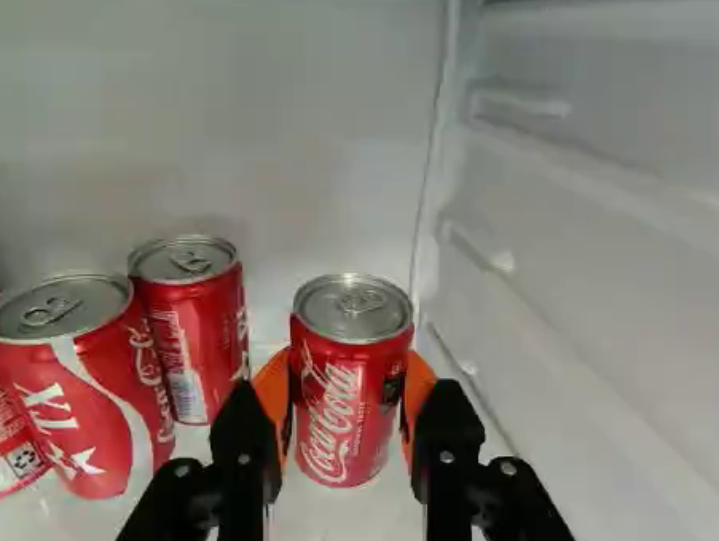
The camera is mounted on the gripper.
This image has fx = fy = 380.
What's the camera depth reading for the surface at (196, 219)? (Unit: inches) Tell me briefly.
Answer: Close to 10 inches.
How far off is the surface at (120, 160) from the surface at (362, 131)? (Unit: inches) Tell me briefly.
Answer: roughly 6 inches
i need the depth for the surface at (287, 379)
(Unit: inches) Answer in a sentence.
Answer: I'd estimate 6 inches.
What depth would a depth sensor at the camera report for the surface at (107, 225)? (Unit: inches) Tell me briefly.
Answer: 10 inches or so.
What is the depth value of the surface at (286, 176)? (Unit: inches) Tell me briefly.
Answer: Maybe 10 inches.
The surface at (120, 160) is how far from the camera? (Unit: inches) Answer in a sentence.
Answer: The surface at (120, 160) sits about 9 inches away.
What's the camera's distance to the surface at (362, 131)? (Unit: inches) Answer in a sentence.
Answer: The depth is 10 inches.
